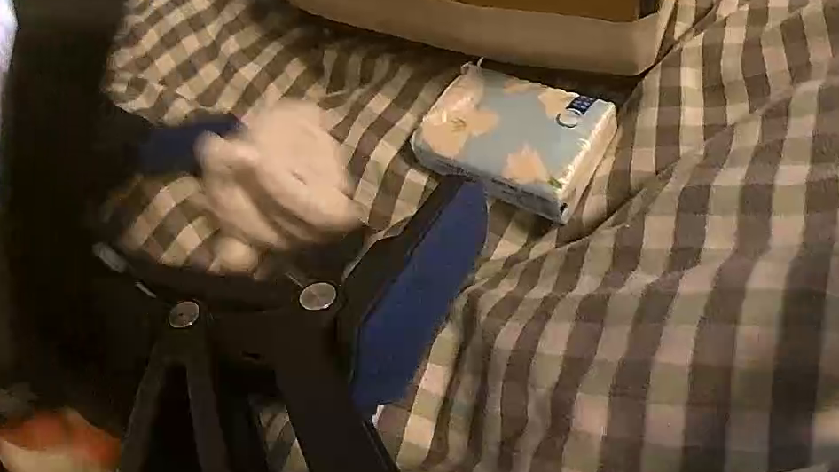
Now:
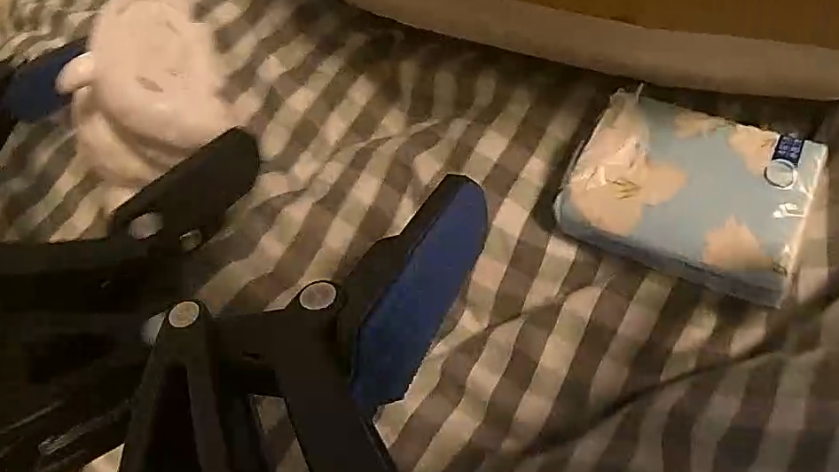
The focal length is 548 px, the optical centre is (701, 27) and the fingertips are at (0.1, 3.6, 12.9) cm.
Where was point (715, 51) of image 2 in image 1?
[525, 25]
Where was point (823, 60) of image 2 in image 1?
[602, 32]
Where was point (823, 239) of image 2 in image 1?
[606, 175]
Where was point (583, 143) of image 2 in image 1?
[438, 98]
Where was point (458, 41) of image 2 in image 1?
[365, 31]
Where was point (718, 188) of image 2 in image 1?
[520, 125]
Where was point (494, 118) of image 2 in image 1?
[383, 86]
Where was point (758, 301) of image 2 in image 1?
[550, 216]
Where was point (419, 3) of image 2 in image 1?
out of view
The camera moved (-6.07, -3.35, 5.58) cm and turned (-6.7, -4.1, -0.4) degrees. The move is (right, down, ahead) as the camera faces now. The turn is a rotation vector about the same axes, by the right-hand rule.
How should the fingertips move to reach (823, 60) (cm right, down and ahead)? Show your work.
Match in image 1: (602, 32)
Lens distortion: small
With the camera's turn undone = (602, 32) rotated by (6.7, 4.1, 0.4) degrees = (642, -33)
Shift in x = 642 - 823 = -181 px
Pixels from centre = 642 - 701 = -59 px
Depth = (focal length × move right - pixels from centre × move ahead) / shift = (548 × (-6.07) - (-59) × 5.58) / (-181) = (-3326.36 - (-329.22)) / (-181) = -2997.14 / (-181) = 16.6 cm
Right of the camera = (x - centre x) × depth / focal length = (823 - 701) × 16.6 / 548 = 3.7 cm
Down from the camera = (y - centre y) × depth / focal length = (60 - 27) × 16.6 / 548 = 1.0 cm
From the fingertips = (right, down, depth) - fingertips = (3.7, 1.0, 16.6) - (0.1, 3.6, 12.9) = (3.6, -2.6, 3.7) cm
Between the fingers? no
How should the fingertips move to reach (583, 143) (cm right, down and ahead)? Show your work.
Match in image 1: (438, 98)
Lens distortion: noticeable, but triangulation still works here
With the camera's turn undone = (438, 98) rotated by (6.7, 4.1, 0.4) degrees = (486, 31)
Shift in y = 31 - 143 = -112 px
Pixels from centre = 31 - 27 = 4 px
Depth = (focal length × move down - pixels from centre × move ahead) / shift = (548 × (-3.35) - 4 × 5.58) / (-112) = (-1835.8 - 22.32) / (-112) = -1858.12 / (-112) = 16.6 cm
Right of the camera ≈ -3.7 cm
Down from the camera ≈ 3.6 cm
From the fingertips = (right, down, depth) - fingertips = (-3.7, 3.6, 16.6) - (0.1, 3.6, 12.9) = (-3.8, 0.0, 3.7) cm
Between the fingers? no
